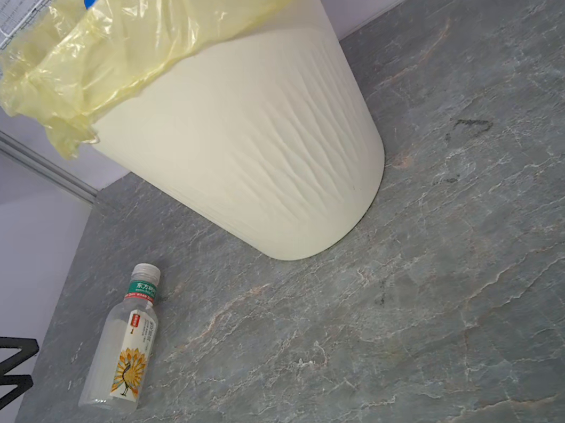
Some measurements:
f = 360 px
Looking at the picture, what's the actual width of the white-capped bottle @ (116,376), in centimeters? 7.3 centimeters
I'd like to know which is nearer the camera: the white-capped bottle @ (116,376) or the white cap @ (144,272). the white-capped bottle
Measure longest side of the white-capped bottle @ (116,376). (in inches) 7.9 inches
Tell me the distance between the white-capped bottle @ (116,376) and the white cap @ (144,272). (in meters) 0.158 meters
